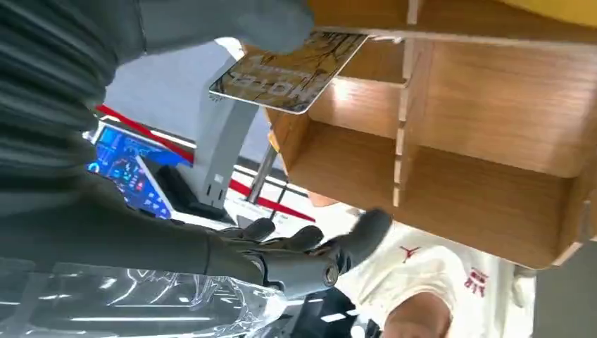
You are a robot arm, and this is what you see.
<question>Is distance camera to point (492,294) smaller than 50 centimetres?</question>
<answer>no</answer>
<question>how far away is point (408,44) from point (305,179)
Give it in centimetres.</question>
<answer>15.1 centimetres</answer>
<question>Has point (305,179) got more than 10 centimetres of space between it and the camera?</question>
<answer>yes</answer>
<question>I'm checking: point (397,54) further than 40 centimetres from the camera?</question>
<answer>no</answer>
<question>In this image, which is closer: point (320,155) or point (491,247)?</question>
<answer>point (491,247)</answer>
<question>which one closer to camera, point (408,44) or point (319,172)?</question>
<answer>point (408,44)</answer>
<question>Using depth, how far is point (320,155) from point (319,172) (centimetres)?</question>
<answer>1.8 centimetres</answer>
